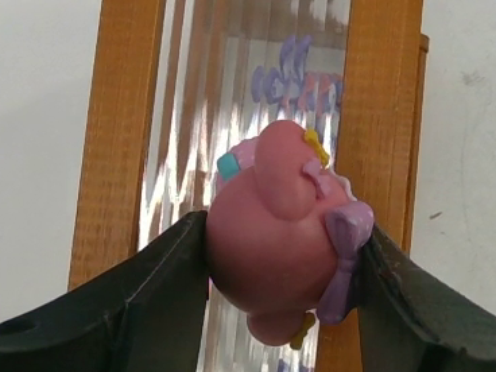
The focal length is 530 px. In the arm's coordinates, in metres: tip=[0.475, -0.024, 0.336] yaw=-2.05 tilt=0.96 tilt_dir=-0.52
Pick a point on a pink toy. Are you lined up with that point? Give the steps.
Pink toy: at (290, 228)
Going straight down, the gripper lands at: (282, 231)
Error right in the picture ≈ 0.003 m
Error up in the picture ≈ 0.001 m
Picture right, in the arm's axes = (cos(yaw), sin(yaw)) = (cos(-2.05), sin(-2.05)) = (-0.461, -0.887)
Picture up, in the arm's axes = (-sin(yaw), cos(yaw)) = (0.887, -0.461)
Move = error right × picture right + error up × picture up = 0.003 × (-0.461, -0.887) + 0.001 × (0.887, -0.461) = (0.000, -0.003) m
Target = tip + move = (0.475, -0.024) + (0.000, -0.003) = (0.475, -0.027) m
Length of the move = √(0.000² + (-0.003)²) = 0.003 m
Lined up (within 0.02 m)? 0.003 < 0.02, so yes
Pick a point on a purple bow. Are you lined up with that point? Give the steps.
Purple bow: at (349, 224)
Going straight down, the gripper lands at: (282, 231)
Error right in the picture ≈ 0.016 m
Error up in the picture ≈ 0.002 m
Picture right, in the arm's axes = (cos(yaw), sin(yaw)) = (cos(-2.05), sin(-2.05)) = (-0.461, -0.887)
Picture up, in the arm's axes = (-sin(yaw), cos(yaw)) = (0.887, -0.461)
Move = error right × picture right + error up × picture up = 0.016 × (-0.461, -0.887) + 0.002 × (0.887, -0.461) = (-0.006, -0.015) m
Target = tip + move = (0.475, -0.024) + (-0.006, -0.015) = (0.469, -0.039) m
Length of the move = √((-0.006)² + (-0.015)²) = 0.016 m
Lined up (within 0.02 m)? 0.016 < 0.02, so yes
